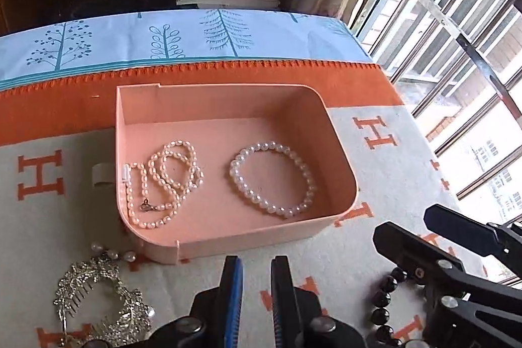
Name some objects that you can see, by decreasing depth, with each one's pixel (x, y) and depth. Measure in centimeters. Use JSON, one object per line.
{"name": "pink plastic tray", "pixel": [220, 120], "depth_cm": 28.8}
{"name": "white pearl necklace", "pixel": [182, 151], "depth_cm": 26.2}
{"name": "white pearl necklace", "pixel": [248, 193], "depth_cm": 25.5}
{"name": "black bead bracelet", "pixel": [381, 298], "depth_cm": 23.4}
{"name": "silver hair comb", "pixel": [131, 324], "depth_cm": 18.6}

